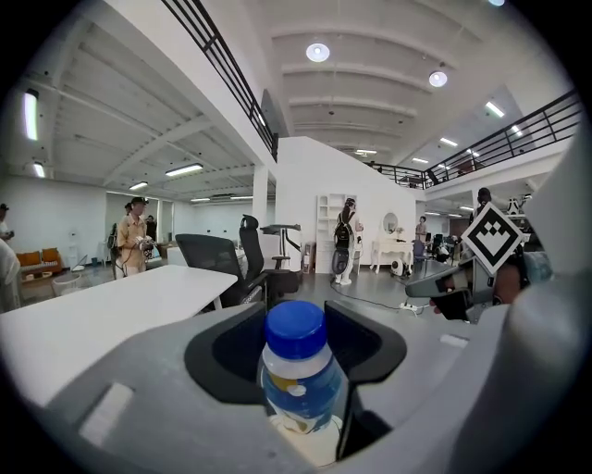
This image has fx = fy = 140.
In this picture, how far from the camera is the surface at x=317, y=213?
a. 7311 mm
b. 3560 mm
b
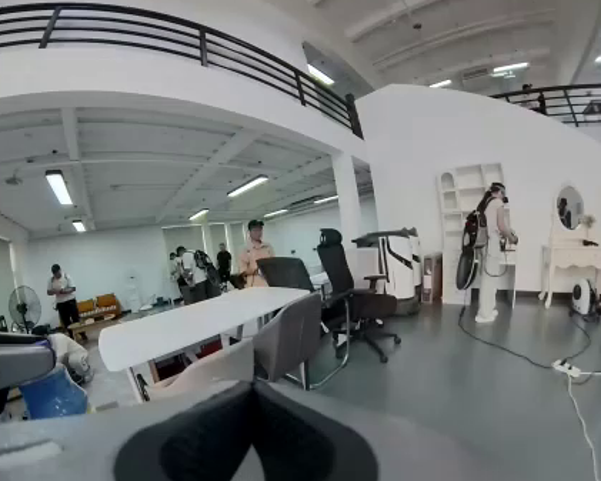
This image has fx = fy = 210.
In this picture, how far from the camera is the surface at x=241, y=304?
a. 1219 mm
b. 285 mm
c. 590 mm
a
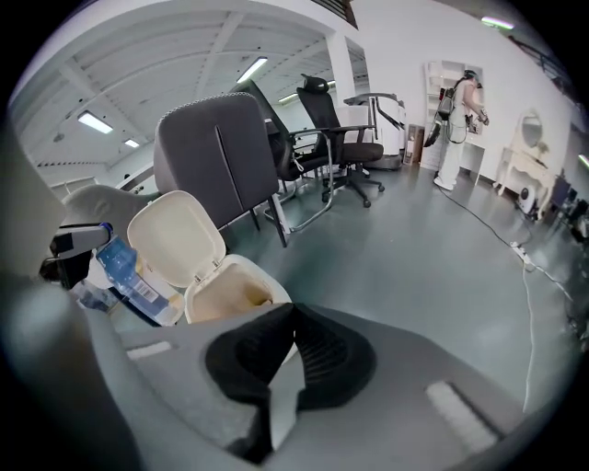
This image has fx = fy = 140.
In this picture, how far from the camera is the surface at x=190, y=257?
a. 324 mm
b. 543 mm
a
